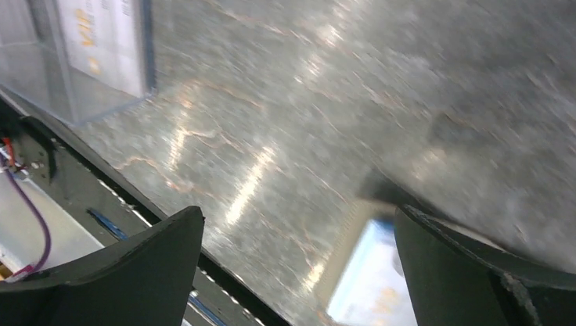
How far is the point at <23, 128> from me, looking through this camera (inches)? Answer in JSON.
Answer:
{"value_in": 15.4}
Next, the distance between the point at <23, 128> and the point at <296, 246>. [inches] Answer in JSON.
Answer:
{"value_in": 13.6}
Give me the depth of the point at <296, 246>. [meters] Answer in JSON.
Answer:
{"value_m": 0.259}
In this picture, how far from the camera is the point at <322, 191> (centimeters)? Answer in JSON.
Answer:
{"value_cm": 22.1}
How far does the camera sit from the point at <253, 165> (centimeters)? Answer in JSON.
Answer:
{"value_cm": 24.3}
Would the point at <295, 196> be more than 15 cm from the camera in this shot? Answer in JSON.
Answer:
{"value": true}
